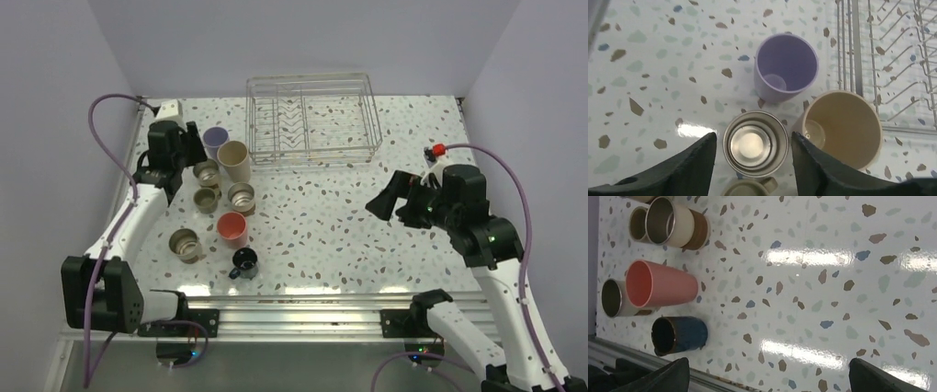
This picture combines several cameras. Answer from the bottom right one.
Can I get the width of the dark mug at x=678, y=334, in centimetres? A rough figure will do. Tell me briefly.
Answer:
Approximately 6 cm.
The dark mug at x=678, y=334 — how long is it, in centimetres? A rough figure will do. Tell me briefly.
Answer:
Roughly 9 cm.
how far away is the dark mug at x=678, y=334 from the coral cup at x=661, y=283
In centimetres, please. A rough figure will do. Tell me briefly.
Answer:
approx 9 cm
